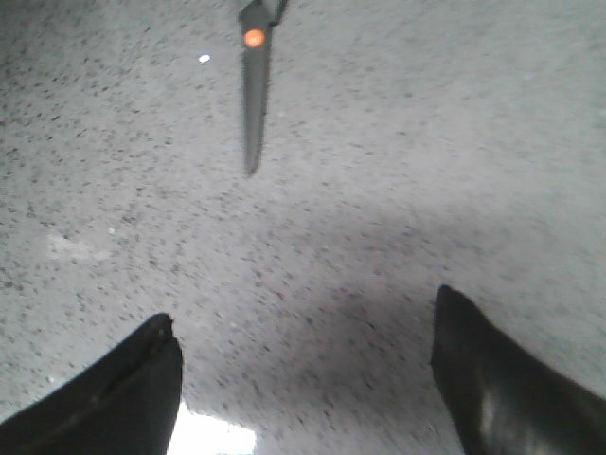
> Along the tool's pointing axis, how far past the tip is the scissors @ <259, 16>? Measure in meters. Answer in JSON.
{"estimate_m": 0.194}
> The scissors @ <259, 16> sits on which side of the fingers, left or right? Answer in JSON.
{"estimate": "left"}
